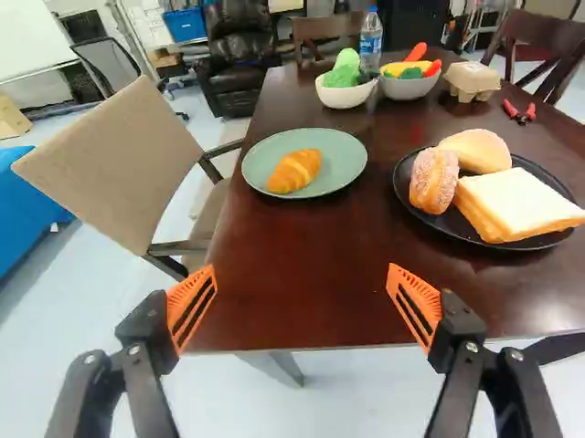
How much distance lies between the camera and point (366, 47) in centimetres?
64.5

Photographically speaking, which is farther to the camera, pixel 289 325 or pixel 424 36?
pixel 424 36

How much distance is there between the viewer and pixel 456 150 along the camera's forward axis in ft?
1.221

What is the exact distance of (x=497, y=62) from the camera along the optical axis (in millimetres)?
2662

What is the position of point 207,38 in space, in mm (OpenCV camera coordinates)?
(-1174, -2347, 2652)

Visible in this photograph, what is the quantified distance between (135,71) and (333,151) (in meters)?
2.429

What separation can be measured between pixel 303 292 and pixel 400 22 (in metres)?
3.432

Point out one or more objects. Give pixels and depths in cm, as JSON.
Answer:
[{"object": "sugared doughnut", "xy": [433, 181], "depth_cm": 31.2}, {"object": "pale round bun", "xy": [477, 150], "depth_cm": 35.4}, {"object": "golden-brown croissant", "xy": [297, 171], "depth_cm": 39.3}, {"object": "round grey-green plate", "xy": [343, 163], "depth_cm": 43.8}, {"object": "thick bread slice", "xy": [521, 203], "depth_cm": 28.2}, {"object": "dark brown wooden table", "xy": [303, 274], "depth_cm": 29.6}]

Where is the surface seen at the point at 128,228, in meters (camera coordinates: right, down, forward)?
(-0.400, 0.002, 0.499)

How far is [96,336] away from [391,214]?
1.413m

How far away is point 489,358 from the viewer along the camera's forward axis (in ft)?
0.342

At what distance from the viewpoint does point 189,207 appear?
5.072 feet

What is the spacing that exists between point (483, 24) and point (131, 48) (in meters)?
5.055

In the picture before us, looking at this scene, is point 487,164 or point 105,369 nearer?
point 105,369

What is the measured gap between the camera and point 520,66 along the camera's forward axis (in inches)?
105.95

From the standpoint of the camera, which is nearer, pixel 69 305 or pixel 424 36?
pixel 69 305

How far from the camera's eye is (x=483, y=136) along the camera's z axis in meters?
0.353

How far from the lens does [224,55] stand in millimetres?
2406
